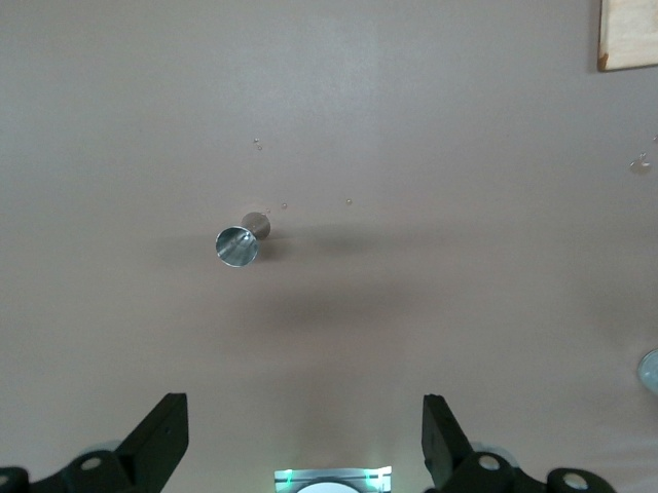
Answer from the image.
**Question:** Along the direction of approach, how far does the small silver jigger at pixel (243, 241) lie ahead of the tips in cm?
**Answer:** 30.0

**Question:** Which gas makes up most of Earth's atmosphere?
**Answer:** Nitrogen makes up most of Earth's atmosphere.

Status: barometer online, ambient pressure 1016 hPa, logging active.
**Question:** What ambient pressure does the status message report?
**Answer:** 1016 hPa

**Question:** I need to point straight at the small silver jigger at pixel (243, 241). How much left/right, how much up/down in cm? Count right and down as positive.
**Answer:** -9.4, -4.6

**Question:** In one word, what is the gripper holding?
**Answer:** Nothing

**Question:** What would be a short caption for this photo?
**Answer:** Gripper above a nearly bare surface

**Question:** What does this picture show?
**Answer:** A robot gripper's two black fingers are over a plain greyish surface with a small shiny metal object, a few clear droplets and the corner of a light wooden piece.

